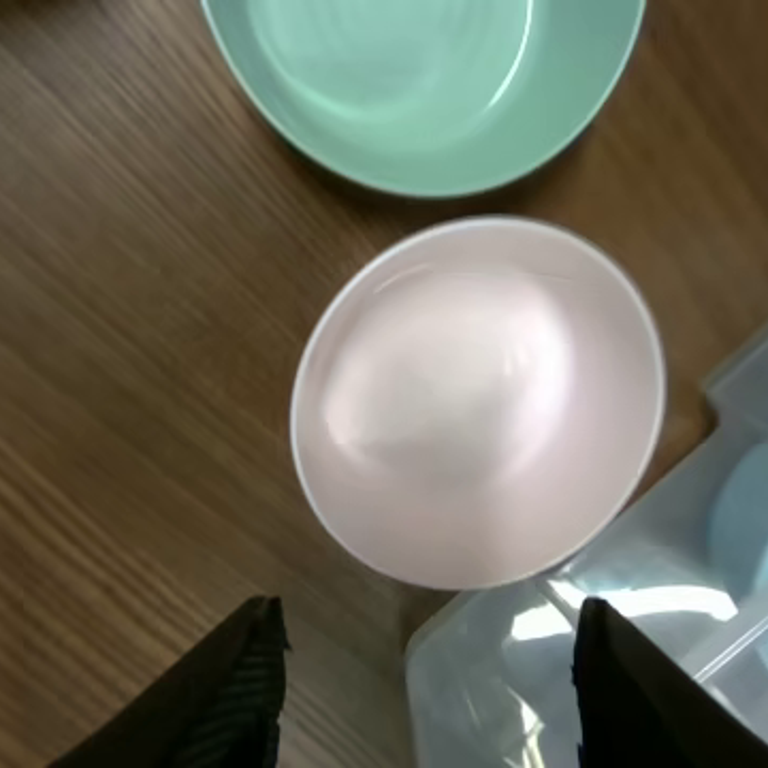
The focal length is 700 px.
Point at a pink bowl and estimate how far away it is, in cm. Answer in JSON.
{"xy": [478, 404], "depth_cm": 25.9}
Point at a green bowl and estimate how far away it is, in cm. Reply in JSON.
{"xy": [429, 94], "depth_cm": 22.5}
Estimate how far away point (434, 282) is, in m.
0.242
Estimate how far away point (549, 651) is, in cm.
29.9
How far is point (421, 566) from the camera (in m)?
0.222
